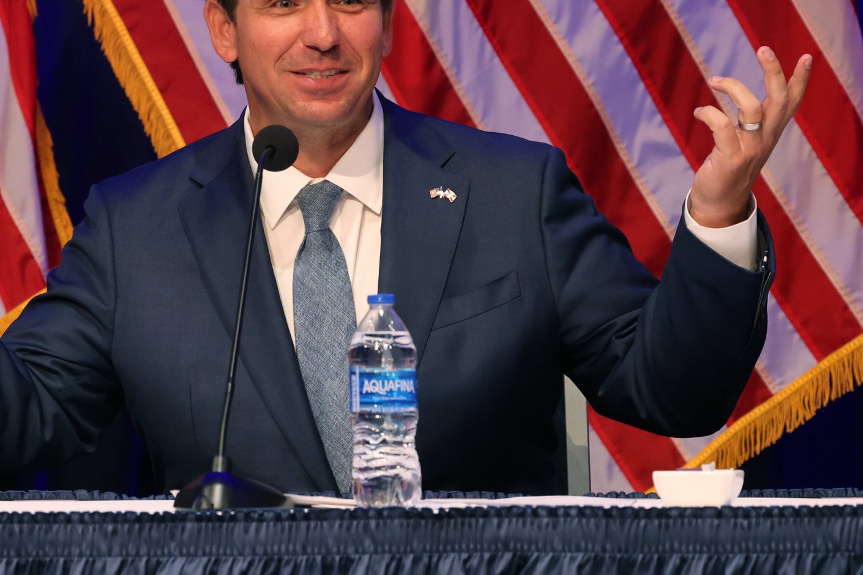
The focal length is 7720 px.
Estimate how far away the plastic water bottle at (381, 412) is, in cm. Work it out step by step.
Opposite edges: (382, 293), (386, 506)
Actual span parallel to the image plane ≈ 18.2 cm
Apparent span = √((386 - 382)² + (506 - 293)²) = 213 px
Distance = focal length · actual span / apparent span = 7720 · 18.2 / 213 = 659.6 cm
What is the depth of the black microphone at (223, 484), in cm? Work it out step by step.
Opposite edges: (259, 132), (247, 509)
Actual span parallel to the image plane ≈ 31.5 cm
Apparent span = √((259 - 247)² + (509 - 132)²) = 377 px
Distance = focal length · actual span / apparent span = 7720 · 31.5 / 377 = 645.0 cm
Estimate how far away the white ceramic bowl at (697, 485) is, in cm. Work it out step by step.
Opposite edges: (653, 483), (743, 483)
Actual span parallel to the image plane ≈ 7.4 cm
Apparent span = 743 - 653 = 90 px
Distance = focal length · actual span / apparent span = 7720 · 7.4 / 90 = 634.8 cm
